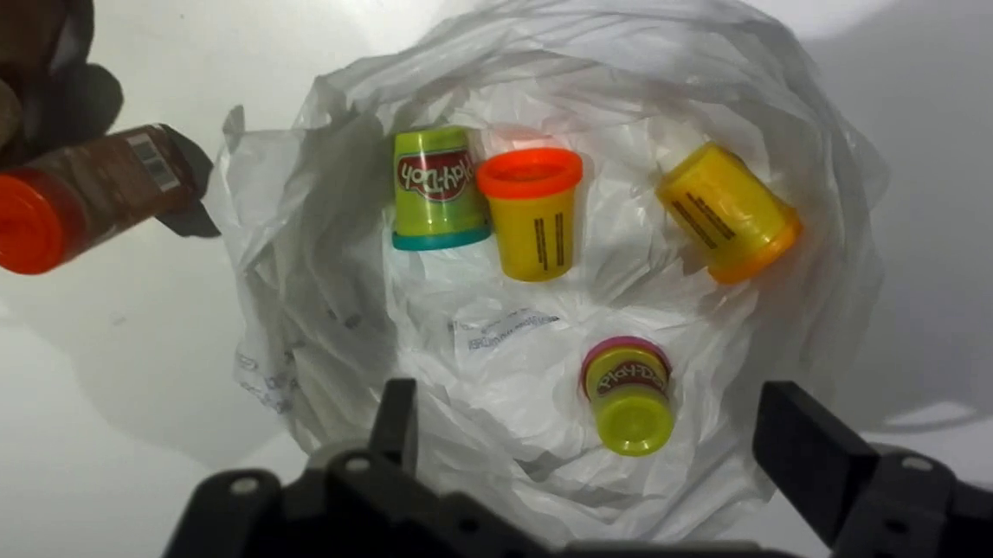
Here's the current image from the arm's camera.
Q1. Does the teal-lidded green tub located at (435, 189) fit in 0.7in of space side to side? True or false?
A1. false

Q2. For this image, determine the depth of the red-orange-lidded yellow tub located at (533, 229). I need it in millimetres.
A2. That's 304mm.

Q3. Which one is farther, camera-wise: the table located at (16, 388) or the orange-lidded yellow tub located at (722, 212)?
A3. It's the table.

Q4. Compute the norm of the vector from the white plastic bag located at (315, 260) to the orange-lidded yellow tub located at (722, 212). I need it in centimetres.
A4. Somewhere around 21.0cm.

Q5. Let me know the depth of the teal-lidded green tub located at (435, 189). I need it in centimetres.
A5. I'd say 30.0cm.

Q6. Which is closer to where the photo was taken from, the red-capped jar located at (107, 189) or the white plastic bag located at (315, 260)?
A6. The red-capped jar, I think.

